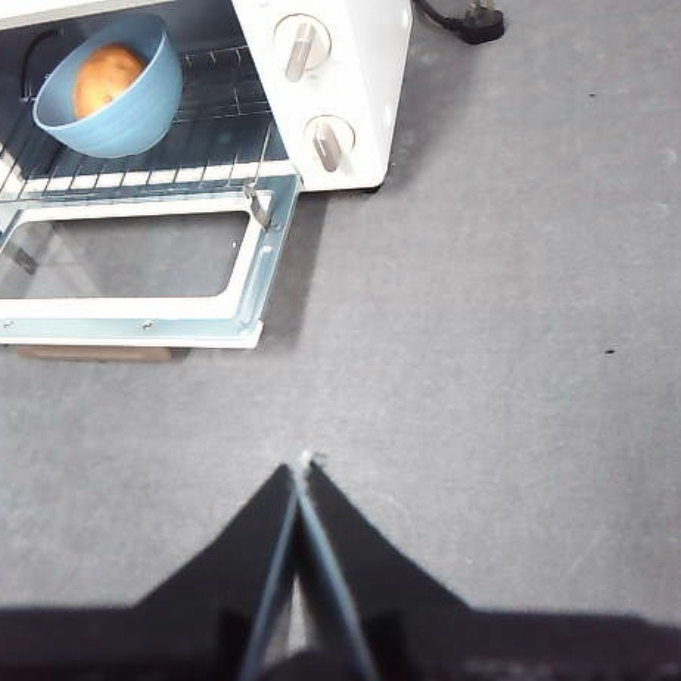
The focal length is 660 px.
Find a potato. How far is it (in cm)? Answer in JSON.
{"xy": [109, 77], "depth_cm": 48.8}
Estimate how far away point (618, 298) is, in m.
0.435
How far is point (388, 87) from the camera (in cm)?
50.8
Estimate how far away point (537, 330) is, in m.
0.438
